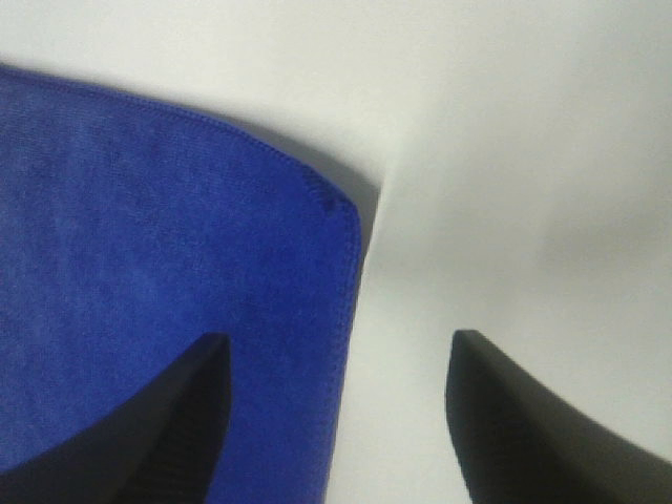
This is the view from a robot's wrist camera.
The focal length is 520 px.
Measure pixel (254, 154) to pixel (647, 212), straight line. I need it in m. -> About 0.126 m
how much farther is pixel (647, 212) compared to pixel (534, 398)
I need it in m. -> About 0.065 m
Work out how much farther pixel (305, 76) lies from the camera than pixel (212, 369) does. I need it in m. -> About 0.075 m
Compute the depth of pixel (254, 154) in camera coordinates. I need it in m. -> About 0.188 m
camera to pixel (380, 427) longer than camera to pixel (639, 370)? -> Yes
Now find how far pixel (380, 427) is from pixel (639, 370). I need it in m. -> About 0.087 m
